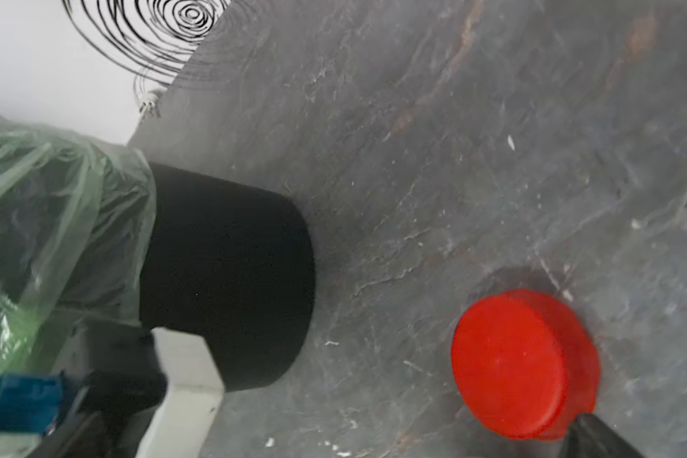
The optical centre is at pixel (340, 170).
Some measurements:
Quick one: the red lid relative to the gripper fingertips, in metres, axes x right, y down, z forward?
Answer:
(0.094, 0.037, 0.141)
